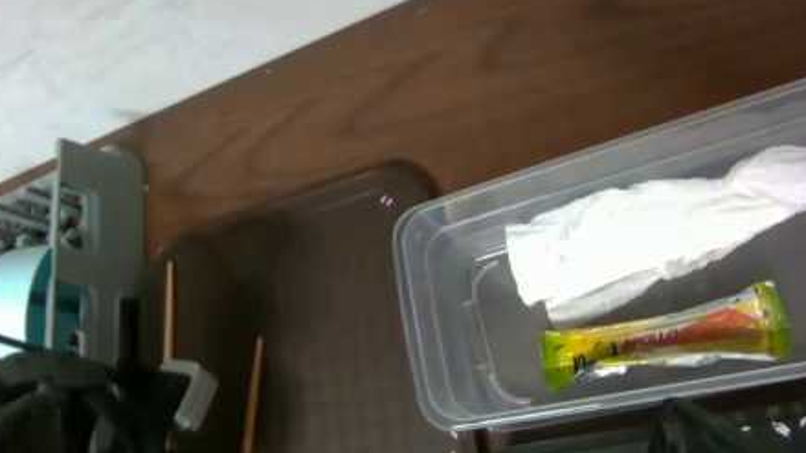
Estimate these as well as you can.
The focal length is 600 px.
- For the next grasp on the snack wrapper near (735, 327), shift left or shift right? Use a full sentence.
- To bring the tool in line with the snack wrapper near (735, 327), nudge it right.
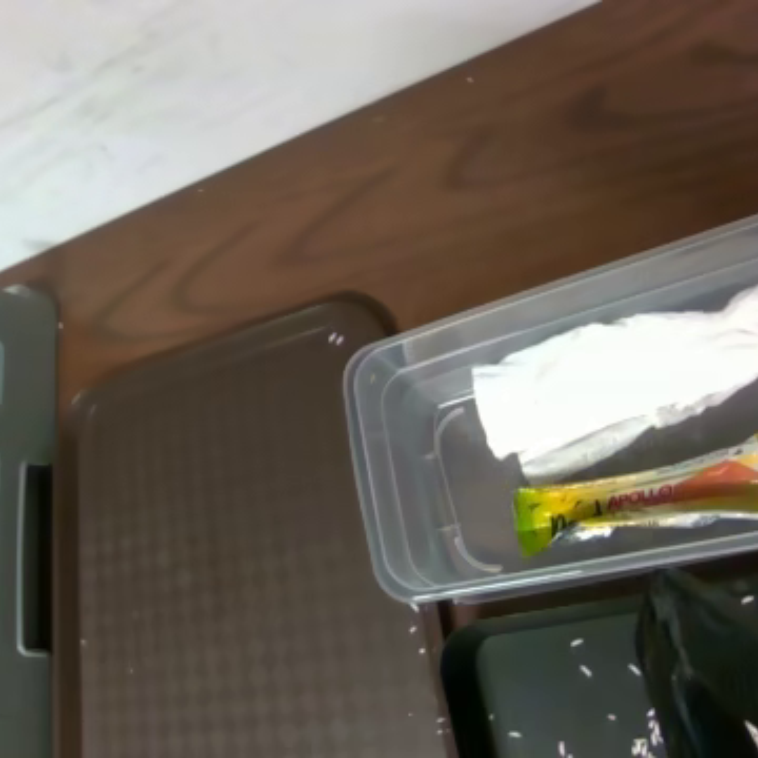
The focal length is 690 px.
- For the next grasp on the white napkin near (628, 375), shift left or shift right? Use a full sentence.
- To bring the tool in line with the white napkin near (628, 375), nudge it right.
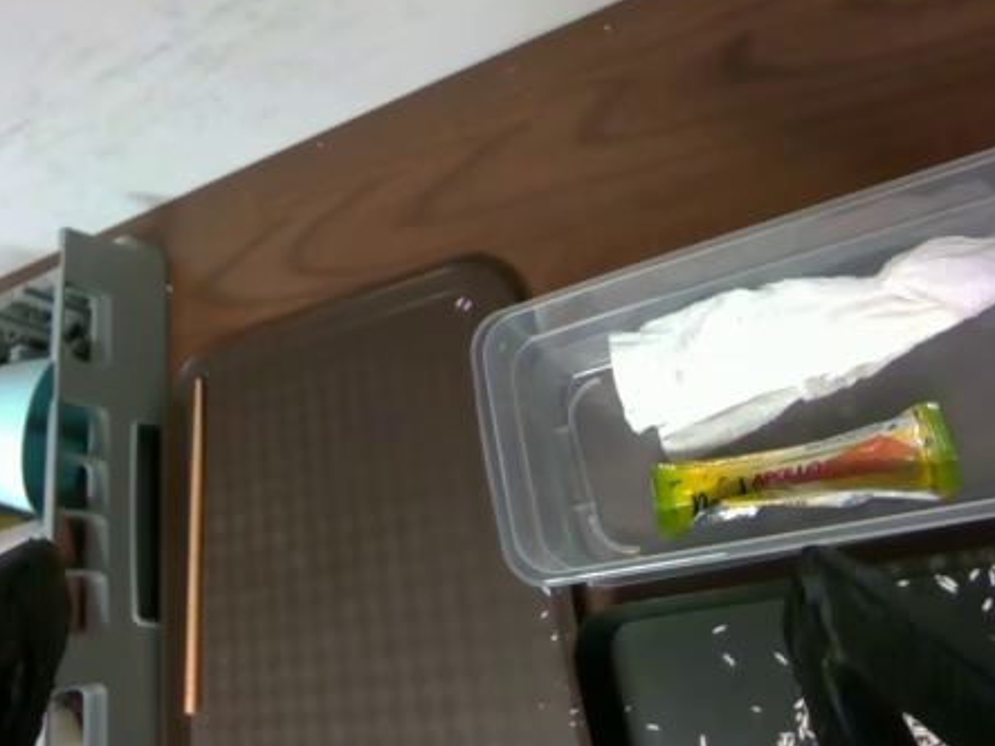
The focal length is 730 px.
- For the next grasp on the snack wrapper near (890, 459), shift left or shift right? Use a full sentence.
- To bring the tool in line with the snack wrapper near (890, 459), nudge it right.
